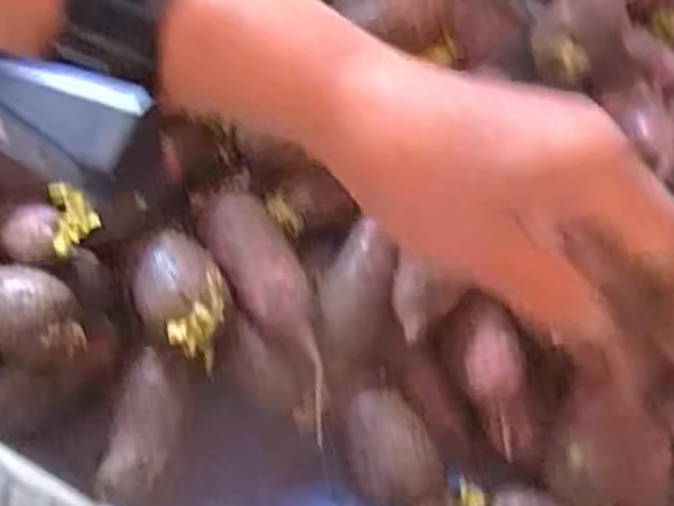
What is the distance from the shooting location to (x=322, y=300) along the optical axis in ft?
2.56

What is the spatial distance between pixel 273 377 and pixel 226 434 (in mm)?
73

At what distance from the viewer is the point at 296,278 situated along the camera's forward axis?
75.2 cm

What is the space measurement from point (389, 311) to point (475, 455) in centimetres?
15.3

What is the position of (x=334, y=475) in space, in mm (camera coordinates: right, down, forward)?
(-3, 205, 786)

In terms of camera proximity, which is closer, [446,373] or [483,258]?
[483,258]

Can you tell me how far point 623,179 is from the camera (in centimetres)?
26.5

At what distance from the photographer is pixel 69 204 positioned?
69.8 cm

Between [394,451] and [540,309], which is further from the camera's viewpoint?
[394,451]

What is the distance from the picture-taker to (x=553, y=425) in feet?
2.50

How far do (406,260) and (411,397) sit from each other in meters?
0.13

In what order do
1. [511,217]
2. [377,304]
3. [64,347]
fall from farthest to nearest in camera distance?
[377,304]
[64,347]
[511,217]

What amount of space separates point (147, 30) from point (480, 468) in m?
0.61

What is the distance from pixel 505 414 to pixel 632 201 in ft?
1.75

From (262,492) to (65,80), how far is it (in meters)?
0.58

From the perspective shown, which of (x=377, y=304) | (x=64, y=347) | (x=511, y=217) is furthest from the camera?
(x=377, y=304)

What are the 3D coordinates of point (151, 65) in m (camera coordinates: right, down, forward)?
(-0.061, -0.062, 0.279)

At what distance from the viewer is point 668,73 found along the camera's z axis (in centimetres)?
91.2

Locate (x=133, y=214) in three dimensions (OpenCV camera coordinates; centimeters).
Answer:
(-19.1, -3.7, 78.7)

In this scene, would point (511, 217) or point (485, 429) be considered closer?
point (511, 217)

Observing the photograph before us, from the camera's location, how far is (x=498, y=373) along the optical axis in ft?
2.51

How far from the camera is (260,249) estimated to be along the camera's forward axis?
75.7 centimetres

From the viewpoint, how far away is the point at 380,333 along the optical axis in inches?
30.44
